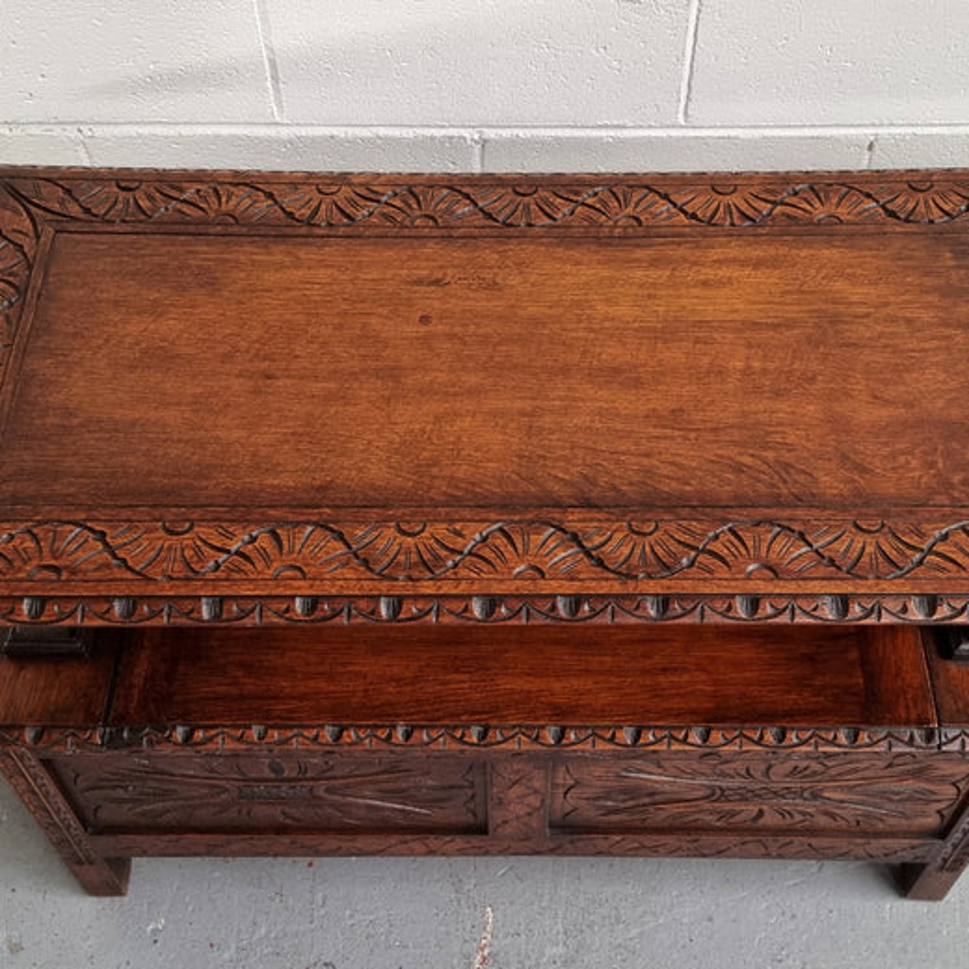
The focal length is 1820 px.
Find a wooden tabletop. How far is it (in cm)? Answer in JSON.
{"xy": [516, 400], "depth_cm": 153.4}
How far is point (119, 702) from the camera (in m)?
1.604
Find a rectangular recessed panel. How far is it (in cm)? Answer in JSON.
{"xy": [521, 371], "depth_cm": 155.2}
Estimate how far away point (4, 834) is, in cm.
191.9
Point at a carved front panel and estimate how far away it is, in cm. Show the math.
Location: (276, 795)
Edges: (64, 787), (484, 798)
Size in the image = √((484 − 64)² + (798 − 787)²) = 420 px
Physical size ≈ 39.4 cm
Depth = focal length × physical size / size in the image = 1820 × 39.4 / 420 = 170.7 cm
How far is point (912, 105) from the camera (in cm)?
175.0
